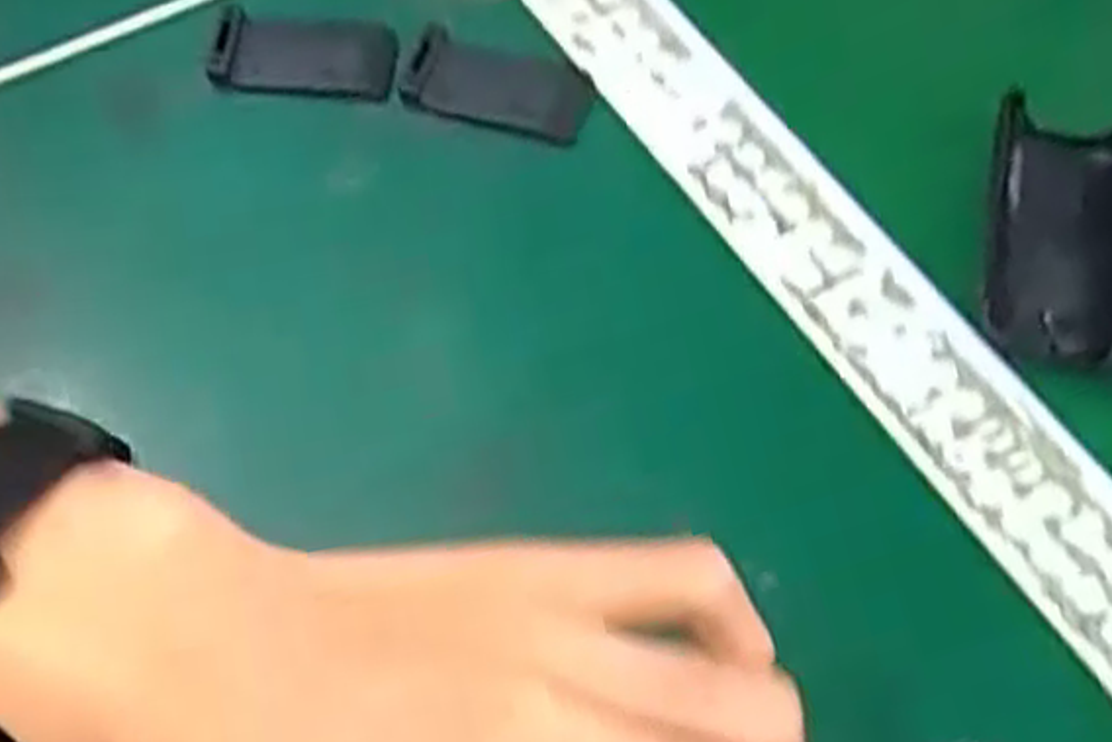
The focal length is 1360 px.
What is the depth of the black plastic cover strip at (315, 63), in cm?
42.0
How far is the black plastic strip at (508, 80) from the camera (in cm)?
41.2
